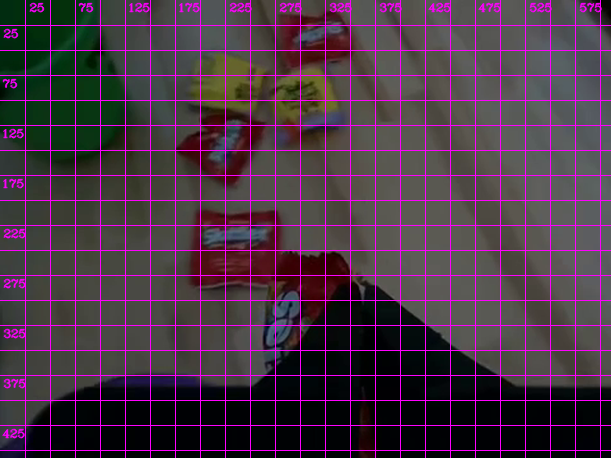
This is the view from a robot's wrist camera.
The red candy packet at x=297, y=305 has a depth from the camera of 12.2cm.
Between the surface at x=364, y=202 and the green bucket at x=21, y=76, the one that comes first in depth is the green bucket at x=21, y=76.
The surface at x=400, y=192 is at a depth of 40.3cm.
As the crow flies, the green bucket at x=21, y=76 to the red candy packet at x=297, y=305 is 29.7cm.
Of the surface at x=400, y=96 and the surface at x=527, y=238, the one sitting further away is the surface at x=400, y=96.
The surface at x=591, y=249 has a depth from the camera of 37.0cm.
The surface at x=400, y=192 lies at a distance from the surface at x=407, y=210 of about 2.0cm.
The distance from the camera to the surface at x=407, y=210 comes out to 39.5cm.
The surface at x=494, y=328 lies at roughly 34.8cm from the camera.
